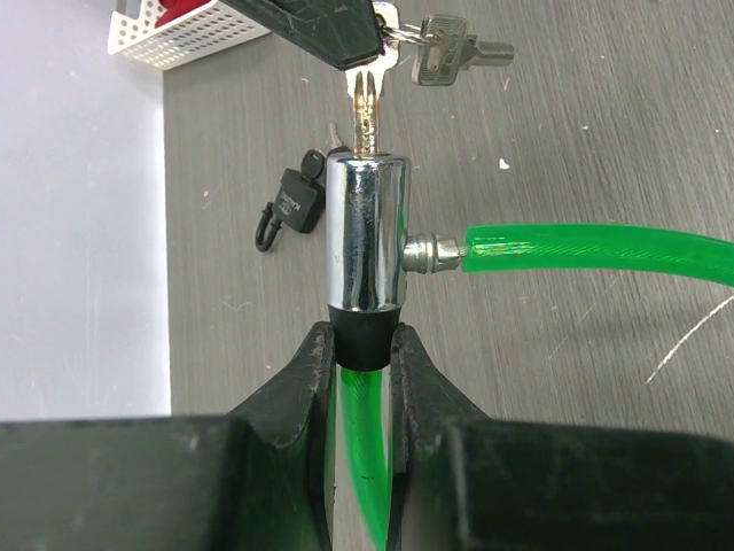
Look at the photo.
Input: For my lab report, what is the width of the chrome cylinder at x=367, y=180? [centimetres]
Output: 2.0 centimetres.
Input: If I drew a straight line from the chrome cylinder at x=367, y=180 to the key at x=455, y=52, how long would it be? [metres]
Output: 0.049 metres.
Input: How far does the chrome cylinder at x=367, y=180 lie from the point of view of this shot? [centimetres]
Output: 11.6 centimetres.
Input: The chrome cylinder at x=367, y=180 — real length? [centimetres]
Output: 3.8 centimetres.
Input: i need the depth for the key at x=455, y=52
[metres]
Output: 0.133 metres.
